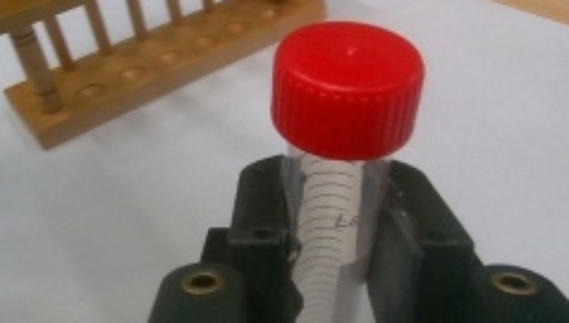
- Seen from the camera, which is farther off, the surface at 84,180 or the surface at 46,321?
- The surface at 84,180 sits farther back.
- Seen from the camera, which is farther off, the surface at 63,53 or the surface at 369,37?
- The surface at 63,53 sits farther back.
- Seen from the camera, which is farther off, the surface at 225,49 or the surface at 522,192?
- The surface at 225,49 sits farther back.
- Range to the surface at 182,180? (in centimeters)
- Approximately 28.9cm.
